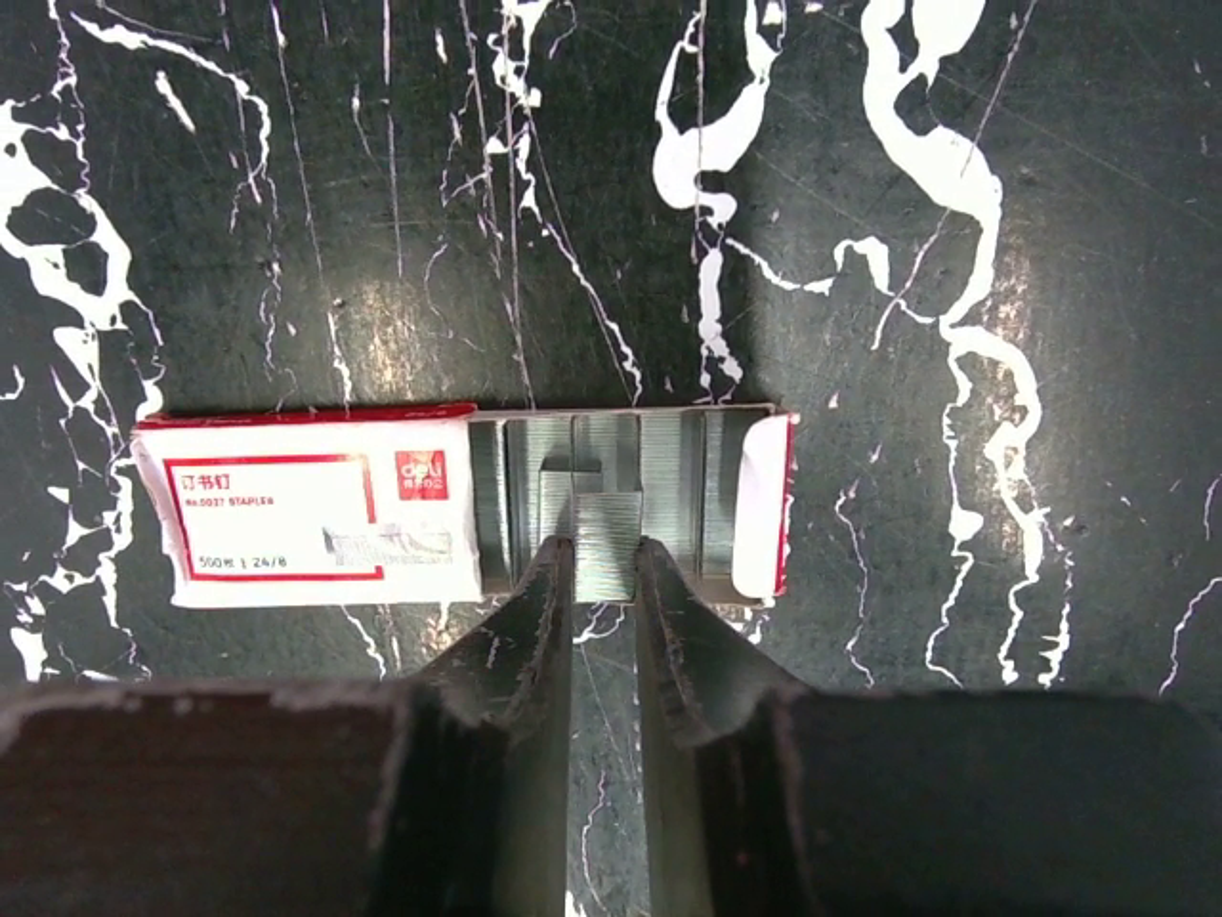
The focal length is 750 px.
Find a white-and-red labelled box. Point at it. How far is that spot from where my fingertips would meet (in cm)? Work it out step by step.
Where the fingertips would meet: pixel (609, 564), depth ≈ 14.9 cm
White-and-red labelled box: pixel (325, 507), depth ≈ 14.9 cm
Ahead = object depth − fingertip depth = 14.9 − 14.9 = 0.0 cm
Right of the fingertips ≈ -5.7 cm
Down from the fingertips ≈ -1.1 cm
Distance = √(ahead² + right² + down²) = √(0.0² + (-5.7)² + (-1.1)²) = 5.8 cm
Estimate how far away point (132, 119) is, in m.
0.141
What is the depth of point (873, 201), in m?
0.140
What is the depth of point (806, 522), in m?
0.158
